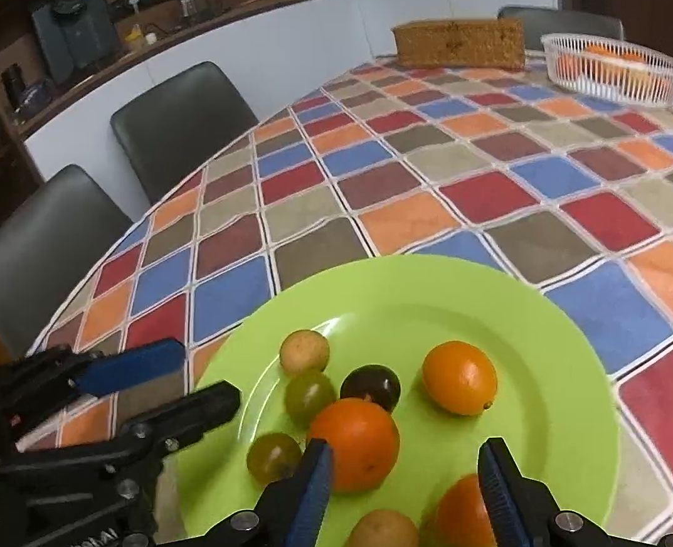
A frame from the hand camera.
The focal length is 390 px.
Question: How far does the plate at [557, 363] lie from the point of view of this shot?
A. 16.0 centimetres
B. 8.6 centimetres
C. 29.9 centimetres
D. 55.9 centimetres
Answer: A

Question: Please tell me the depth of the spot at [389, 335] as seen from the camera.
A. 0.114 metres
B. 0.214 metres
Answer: B

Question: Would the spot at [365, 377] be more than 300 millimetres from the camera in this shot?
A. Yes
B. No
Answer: B

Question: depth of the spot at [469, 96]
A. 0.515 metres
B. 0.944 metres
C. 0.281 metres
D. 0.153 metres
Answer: A

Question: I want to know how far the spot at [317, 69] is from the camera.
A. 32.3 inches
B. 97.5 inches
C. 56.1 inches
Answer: C

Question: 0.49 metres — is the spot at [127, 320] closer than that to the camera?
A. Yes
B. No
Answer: A

